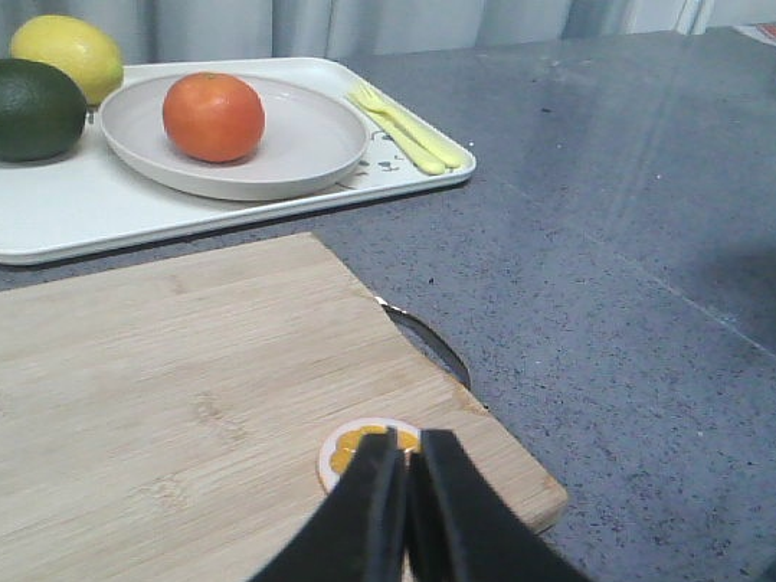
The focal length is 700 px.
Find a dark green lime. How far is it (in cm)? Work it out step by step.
Location: (13, 108)
Edges: (15, 59), (15, 160)
Apparent size = 160 - 59 = 101 px
True size ≈ 6.5 cm
Depth = focal length × true size / apparent size = 700 × 6.5 / 101 = 45.0 cm
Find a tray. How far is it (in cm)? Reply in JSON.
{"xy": [78, 205], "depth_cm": 46.1}
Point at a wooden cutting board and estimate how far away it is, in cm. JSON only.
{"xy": [141, 414], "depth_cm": 31.6}
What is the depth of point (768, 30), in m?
1.27
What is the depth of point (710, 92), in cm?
91.5
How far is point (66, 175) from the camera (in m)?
0.49
